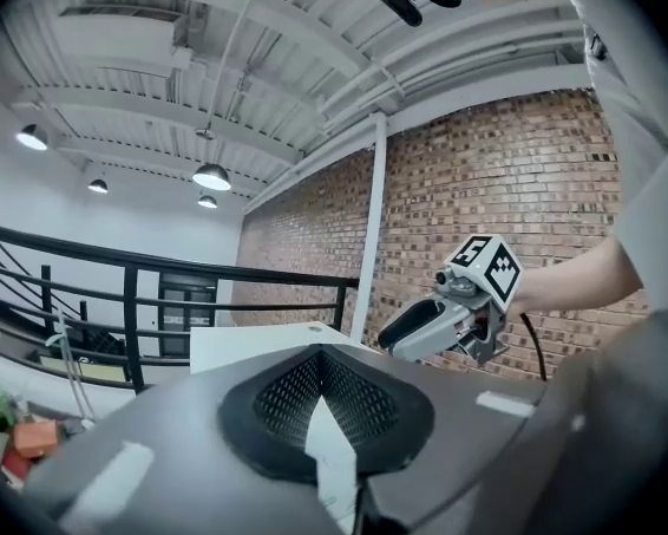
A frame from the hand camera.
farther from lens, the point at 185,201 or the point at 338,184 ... The point at 185,201
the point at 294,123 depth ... 2.07 m
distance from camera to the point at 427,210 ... 1.18 m
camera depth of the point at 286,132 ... 2.29 m
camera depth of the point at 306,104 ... 1.48 m
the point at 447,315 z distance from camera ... 0.18 m
